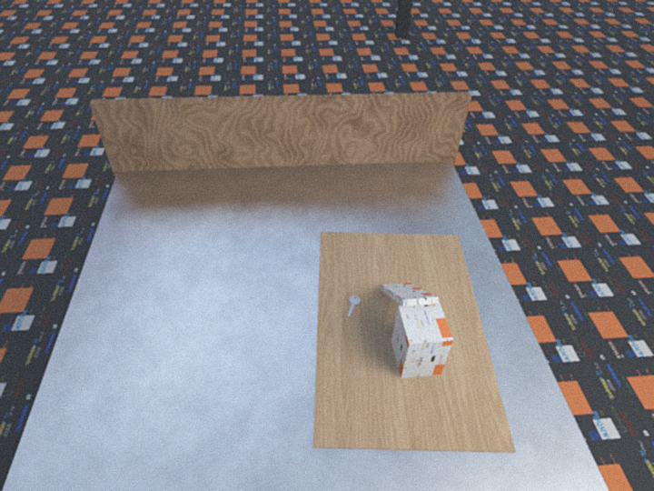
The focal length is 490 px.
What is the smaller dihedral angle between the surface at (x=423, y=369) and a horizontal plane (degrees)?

90 deg

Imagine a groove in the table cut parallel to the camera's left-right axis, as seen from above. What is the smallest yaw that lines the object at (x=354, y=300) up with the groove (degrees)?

61 deg

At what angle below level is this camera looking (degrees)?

44 deg

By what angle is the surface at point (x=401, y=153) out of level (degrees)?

90 deg

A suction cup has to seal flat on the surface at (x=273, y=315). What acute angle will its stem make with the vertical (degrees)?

0 deg

